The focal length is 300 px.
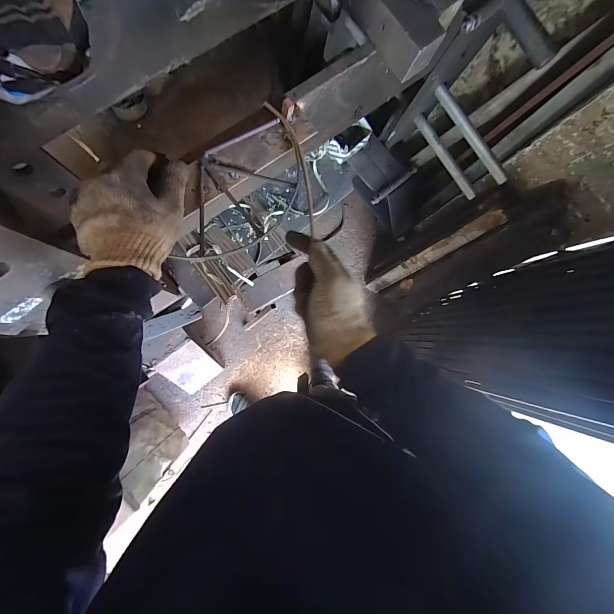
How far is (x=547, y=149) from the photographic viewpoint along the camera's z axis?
2.379 feet

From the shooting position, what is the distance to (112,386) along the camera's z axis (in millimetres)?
283

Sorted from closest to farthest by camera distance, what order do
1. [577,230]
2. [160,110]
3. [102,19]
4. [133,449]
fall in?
[102,19] → [577,230] → [133,449] → [160,110]

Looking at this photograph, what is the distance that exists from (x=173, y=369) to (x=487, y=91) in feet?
4.341

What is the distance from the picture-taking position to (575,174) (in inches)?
28.19

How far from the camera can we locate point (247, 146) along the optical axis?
0.366 metres

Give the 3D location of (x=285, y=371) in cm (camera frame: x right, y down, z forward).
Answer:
(-9.2, 27.8, 129.2)

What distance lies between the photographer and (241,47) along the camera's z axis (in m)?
1.233

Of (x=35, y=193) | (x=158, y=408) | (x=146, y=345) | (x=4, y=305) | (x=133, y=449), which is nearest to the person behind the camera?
(x=4, y=305)

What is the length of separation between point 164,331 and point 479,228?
1021 millimetres

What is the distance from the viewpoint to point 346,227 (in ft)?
4.464

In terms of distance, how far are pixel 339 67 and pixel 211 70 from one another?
1155 mm

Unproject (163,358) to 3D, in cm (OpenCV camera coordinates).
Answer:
(-47.9, 17.1, 101.0)

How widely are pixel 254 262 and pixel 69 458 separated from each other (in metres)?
0.706

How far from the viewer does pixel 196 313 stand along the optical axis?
39.68 inches

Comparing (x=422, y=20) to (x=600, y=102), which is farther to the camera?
(x=600, y=102)

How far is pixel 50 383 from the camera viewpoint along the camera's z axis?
0.248 m

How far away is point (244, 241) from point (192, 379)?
0.564 m

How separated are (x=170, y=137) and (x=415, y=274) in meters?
1.189

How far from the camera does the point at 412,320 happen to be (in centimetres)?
130.6

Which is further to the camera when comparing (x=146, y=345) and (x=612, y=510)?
(x=146, y=345)

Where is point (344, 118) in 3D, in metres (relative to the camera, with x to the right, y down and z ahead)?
(0.065, -0.329, 0.528)

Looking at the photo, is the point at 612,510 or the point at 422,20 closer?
the point at 612,510
